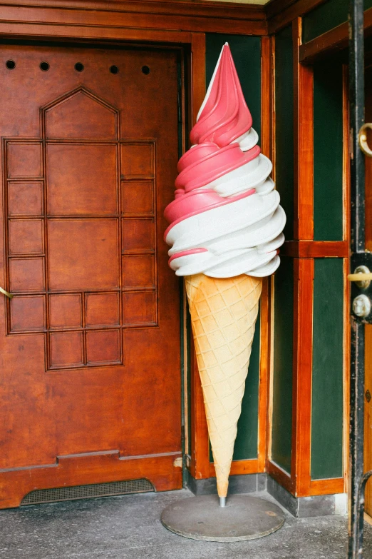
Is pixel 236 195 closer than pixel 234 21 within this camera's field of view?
Yes

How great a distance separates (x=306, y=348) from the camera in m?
2.98

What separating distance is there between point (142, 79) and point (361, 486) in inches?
93.6

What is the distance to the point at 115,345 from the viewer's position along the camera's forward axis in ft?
10.8

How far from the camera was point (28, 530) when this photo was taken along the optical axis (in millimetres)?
2936

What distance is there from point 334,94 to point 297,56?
26cm

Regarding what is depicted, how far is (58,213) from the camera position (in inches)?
126

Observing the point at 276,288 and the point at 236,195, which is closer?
the point at 236,195

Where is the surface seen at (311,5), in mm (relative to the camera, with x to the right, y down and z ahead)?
(558, -1221, 2793)

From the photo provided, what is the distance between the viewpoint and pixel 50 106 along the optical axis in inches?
124

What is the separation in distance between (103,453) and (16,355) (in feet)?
2.27

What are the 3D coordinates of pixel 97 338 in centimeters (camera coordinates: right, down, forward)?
(-46, 31, 328)

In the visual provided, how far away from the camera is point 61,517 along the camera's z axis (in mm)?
3066

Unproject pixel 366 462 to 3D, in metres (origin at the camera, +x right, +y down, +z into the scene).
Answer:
(0.87, 0.88, 3.00)

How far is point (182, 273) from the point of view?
274 centimetres

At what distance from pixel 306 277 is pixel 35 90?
63.9 inches

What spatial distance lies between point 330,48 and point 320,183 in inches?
24.2

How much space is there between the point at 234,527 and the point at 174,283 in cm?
124

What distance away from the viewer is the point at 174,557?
8.71 feet

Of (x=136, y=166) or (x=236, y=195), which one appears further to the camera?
(x=136, y=166)

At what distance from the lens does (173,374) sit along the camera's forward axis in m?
3.40
